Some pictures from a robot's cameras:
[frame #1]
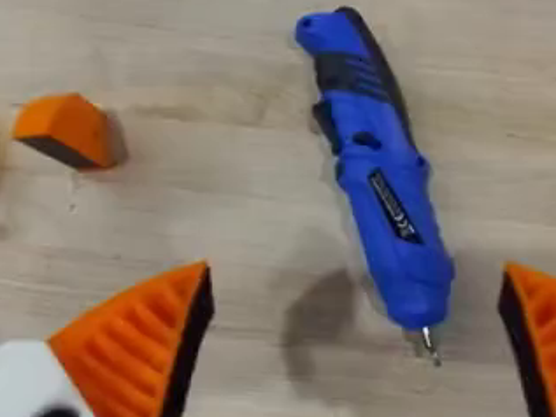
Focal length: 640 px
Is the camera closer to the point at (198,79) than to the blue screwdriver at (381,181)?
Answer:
no
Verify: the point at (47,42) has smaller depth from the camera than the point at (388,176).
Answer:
no
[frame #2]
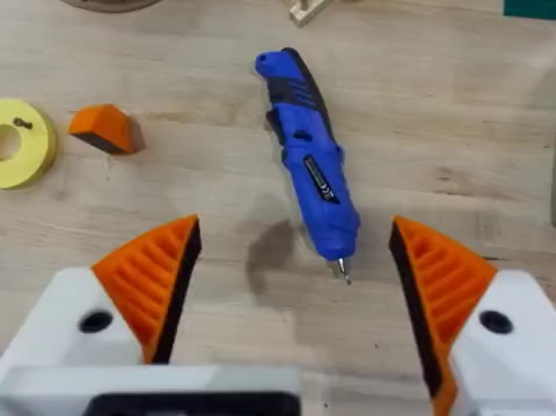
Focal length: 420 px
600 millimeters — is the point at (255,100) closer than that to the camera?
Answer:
yes
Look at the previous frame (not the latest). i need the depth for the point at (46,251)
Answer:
430 millimeters
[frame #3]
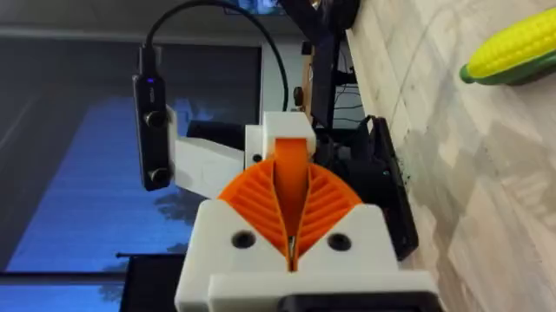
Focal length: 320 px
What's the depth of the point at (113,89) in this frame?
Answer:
2679 millimeters
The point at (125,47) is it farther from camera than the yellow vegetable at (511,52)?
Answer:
yes
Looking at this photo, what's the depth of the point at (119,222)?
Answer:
2219 millimeters
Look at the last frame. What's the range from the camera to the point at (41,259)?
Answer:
2106 millimeters
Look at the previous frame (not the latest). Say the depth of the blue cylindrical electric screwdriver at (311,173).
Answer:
370 millimeters
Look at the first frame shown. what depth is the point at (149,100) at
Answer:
438 millimeters
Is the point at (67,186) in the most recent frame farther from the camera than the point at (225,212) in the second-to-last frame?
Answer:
yes
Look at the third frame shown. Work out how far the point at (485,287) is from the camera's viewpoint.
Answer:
255 millimeters
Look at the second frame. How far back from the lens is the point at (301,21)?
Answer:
417 millimeters
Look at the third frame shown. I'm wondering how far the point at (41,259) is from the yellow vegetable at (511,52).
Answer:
2698 millimeters
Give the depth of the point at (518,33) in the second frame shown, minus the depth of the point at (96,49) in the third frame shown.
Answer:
-2424 millimeters
